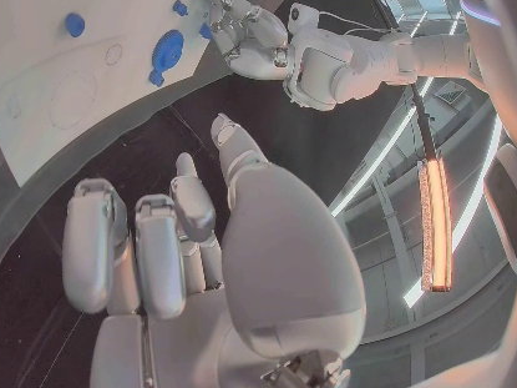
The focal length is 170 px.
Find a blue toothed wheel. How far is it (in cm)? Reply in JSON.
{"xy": [168, 50], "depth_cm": 21.2}
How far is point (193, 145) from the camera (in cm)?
93.6
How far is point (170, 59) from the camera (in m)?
0.22
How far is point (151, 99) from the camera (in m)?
0.30
